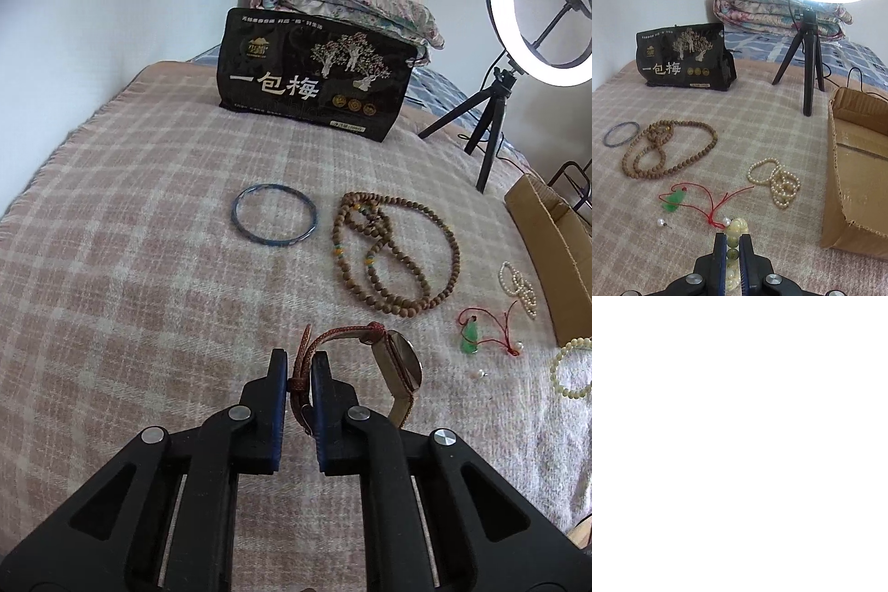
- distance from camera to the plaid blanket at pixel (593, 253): 16.6 centimeters
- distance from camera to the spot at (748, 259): 8.4 centimeters
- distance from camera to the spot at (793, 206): 21.4 centimeters
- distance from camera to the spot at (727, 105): 37.5 centimeters
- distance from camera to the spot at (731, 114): 35.0 centimeters
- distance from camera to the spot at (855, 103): 31.3 centimeters
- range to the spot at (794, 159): 26.9 centimeters
